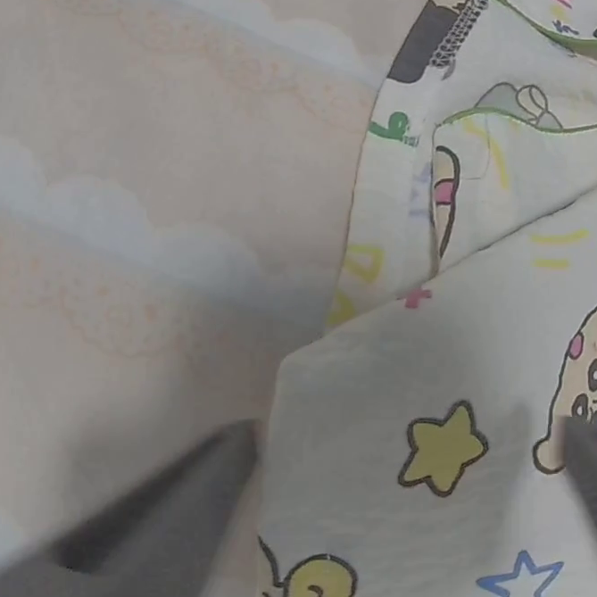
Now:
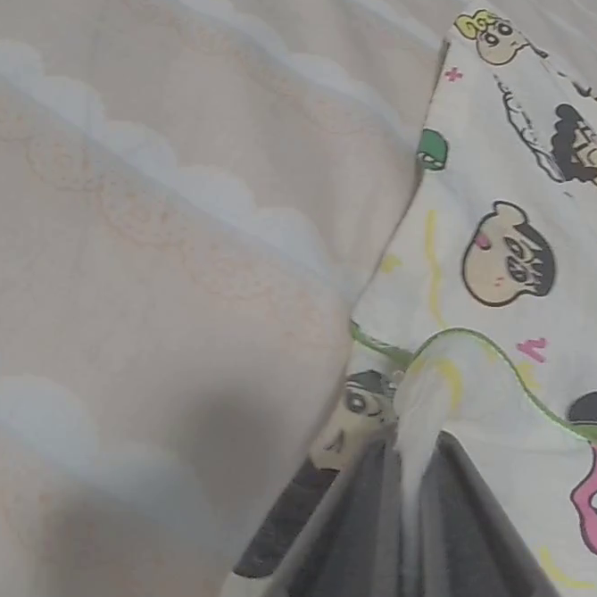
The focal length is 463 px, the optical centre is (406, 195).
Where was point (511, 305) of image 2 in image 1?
out of view
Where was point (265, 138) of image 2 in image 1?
out of view
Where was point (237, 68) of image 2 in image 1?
out of view
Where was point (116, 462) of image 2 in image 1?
[290, 26]
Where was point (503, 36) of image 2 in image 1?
out of view
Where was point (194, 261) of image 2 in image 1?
out of view
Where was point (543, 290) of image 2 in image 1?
out of view
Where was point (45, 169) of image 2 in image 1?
out of view
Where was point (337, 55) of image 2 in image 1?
out of view
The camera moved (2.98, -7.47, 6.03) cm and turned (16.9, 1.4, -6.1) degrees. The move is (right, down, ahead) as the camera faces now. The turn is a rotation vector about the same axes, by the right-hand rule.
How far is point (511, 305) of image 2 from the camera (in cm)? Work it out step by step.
In image 1: out of view, so can't triangulate
Depth by eye ≈ 15.7 cm
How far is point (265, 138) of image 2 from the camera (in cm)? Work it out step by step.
In image 1: out of view, so can't triangulate
Depth by eye ≈ 15.5 cm
